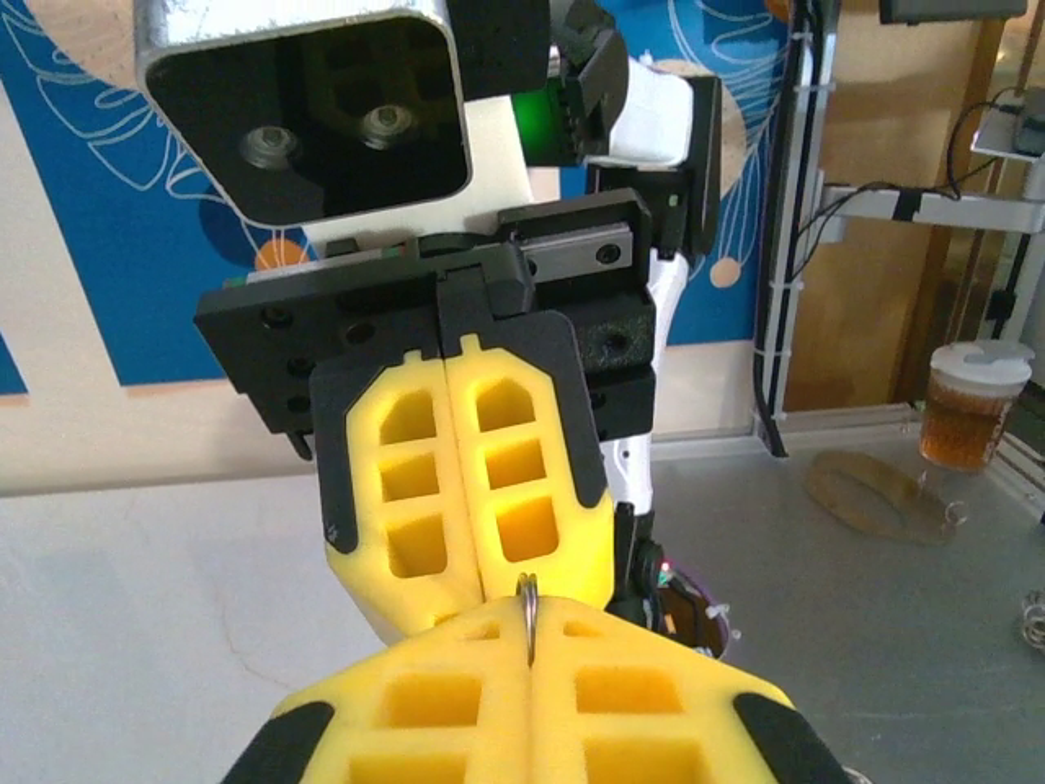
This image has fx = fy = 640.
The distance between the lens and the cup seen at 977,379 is 669 mm.
